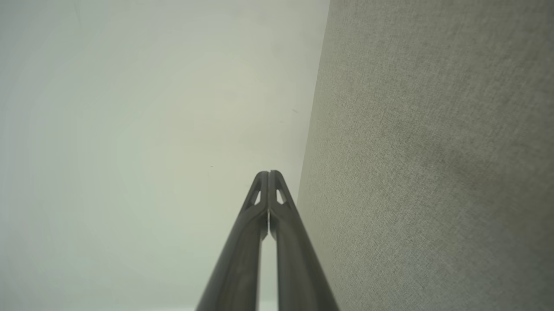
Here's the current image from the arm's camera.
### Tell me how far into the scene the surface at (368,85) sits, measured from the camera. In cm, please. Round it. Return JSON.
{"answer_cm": 23}

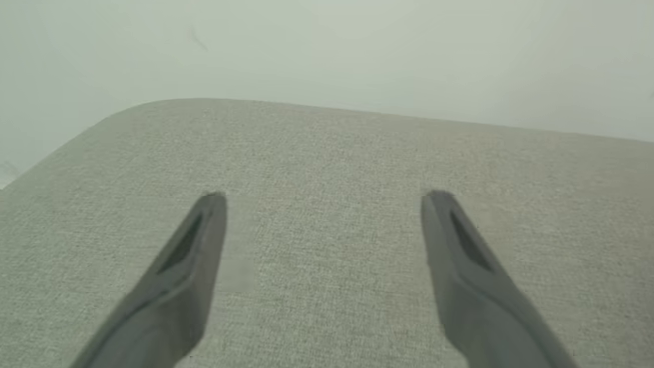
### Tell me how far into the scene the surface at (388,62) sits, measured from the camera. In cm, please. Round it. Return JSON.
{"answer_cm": 63}

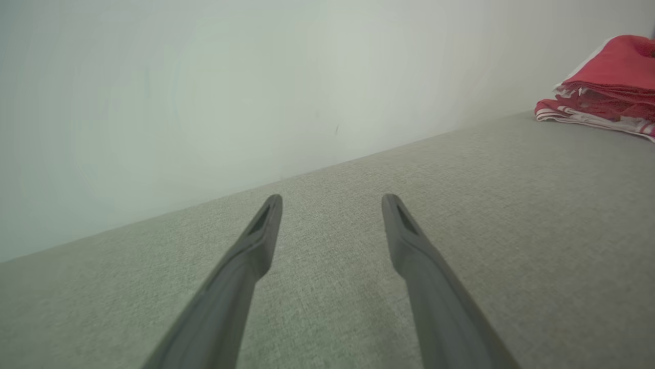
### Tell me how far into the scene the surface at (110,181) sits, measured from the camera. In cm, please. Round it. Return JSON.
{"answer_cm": 37}

